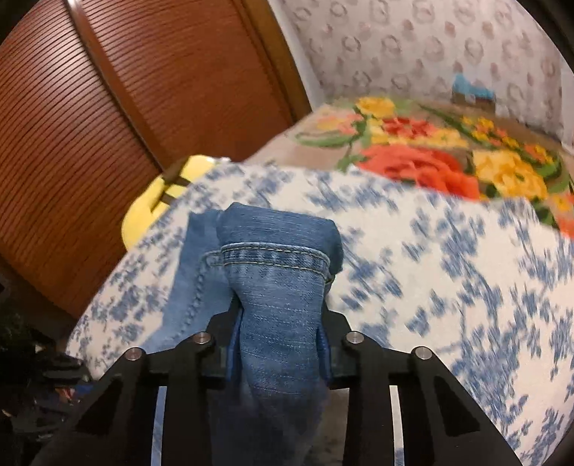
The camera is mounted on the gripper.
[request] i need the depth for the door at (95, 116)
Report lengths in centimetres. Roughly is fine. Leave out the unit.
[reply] 49
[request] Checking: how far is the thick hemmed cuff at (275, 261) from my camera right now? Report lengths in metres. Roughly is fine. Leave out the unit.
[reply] 0.10
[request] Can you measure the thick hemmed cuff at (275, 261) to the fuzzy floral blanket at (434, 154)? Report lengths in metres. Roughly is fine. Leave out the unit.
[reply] 0.78
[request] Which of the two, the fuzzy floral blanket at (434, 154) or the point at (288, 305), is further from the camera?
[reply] fuzzy floral blanket at (434, 154)
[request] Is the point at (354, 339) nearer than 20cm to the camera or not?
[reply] Yes.
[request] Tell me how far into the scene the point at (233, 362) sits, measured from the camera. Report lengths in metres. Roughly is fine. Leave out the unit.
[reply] 0.07
